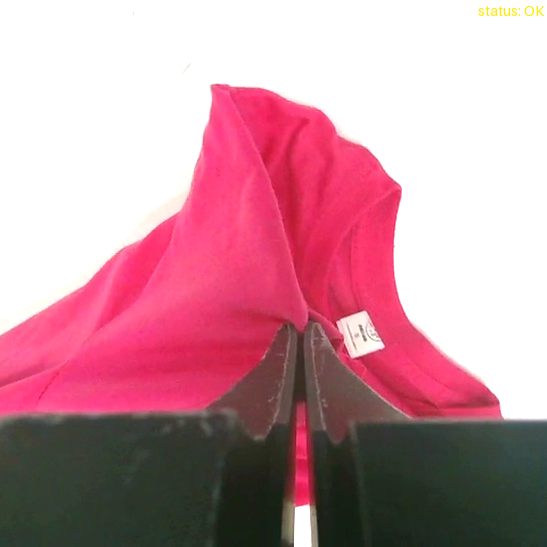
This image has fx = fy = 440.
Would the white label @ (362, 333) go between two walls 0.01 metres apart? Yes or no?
no
